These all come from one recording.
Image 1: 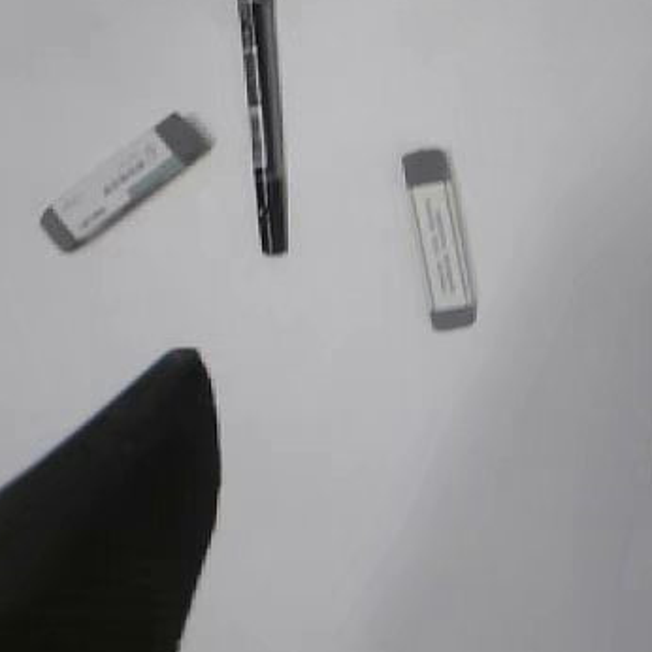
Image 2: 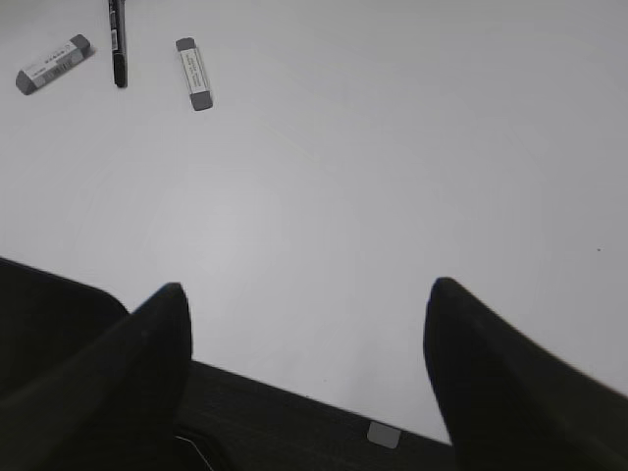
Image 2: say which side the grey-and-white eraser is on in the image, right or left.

left

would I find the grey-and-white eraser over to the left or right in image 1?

right

